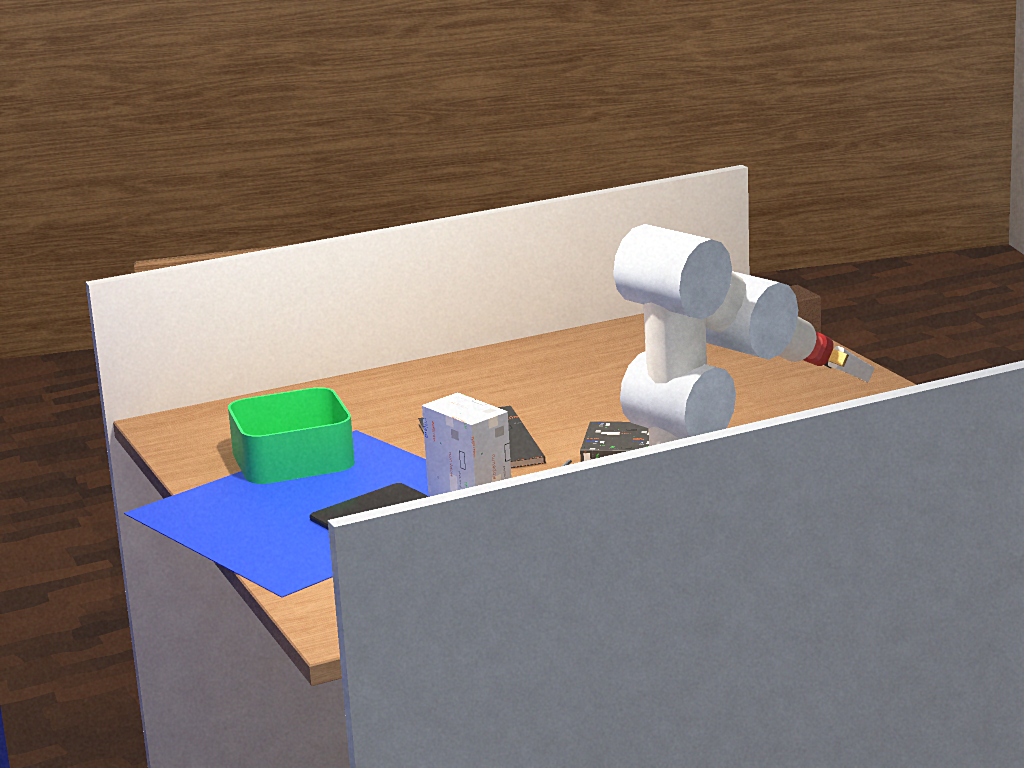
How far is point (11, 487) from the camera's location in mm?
5309

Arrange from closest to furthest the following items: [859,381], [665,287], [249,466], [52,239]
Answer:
[665,287] → [249,466] → [859,381] → [52,239]

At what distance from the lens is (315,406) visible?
316.2cm

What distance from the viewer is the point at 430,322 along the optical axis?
3446 millimetres

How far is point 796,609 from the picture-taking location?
257.3cm

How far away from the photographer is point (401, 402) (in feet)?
10.771

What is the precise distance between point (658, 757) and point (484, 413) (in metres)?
0.500

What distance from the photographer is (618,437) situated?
297.5 centimetres

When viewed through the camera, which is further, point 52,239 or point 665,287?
point 52,239

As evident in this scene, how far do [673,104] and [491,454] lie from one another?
370.6 centimetres

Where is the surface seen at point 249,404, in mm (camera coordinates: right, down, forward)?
(-379, 30, 3131)

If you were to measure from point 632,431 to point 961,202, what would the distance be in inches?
152.41

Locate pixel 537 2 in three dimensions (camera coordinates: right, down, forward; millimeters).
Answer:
(72, -1081, 6145)

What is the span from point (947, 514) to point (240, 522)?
93.0cm

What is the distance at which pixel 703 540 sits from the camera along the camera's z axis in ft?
8.150

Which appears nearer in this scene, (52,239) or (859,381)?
(859,381)

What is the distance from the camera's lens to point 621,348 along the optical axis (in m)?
3.454

